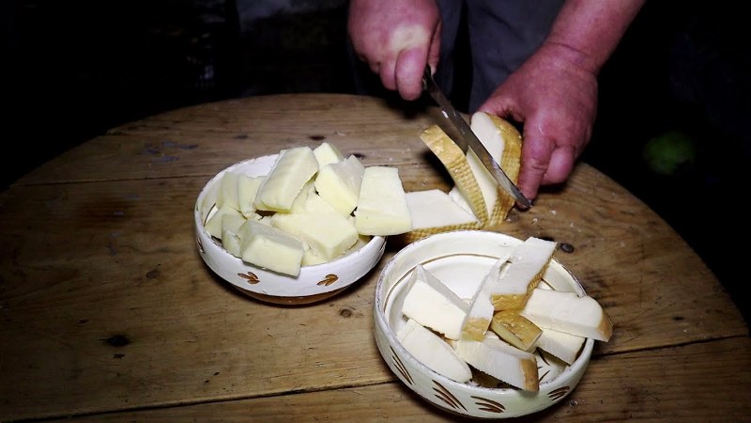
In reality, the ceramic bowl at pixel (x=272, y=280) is 5.7 in wide.
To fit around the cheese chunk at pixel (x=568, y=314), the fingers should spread 1.2 in.
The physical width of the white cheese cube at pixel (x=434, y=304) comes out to 1.5 in.
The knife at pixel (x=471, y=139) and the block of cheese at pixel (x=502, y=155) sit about 1.9 in from each other.
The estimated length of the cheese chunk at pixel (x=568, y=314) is 2.8 in.
